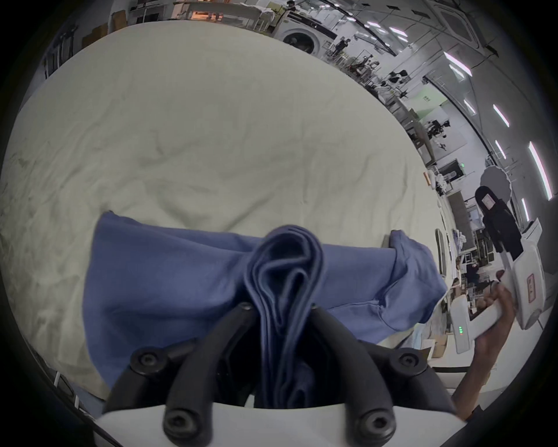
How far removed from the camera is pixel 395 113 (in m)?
3.944
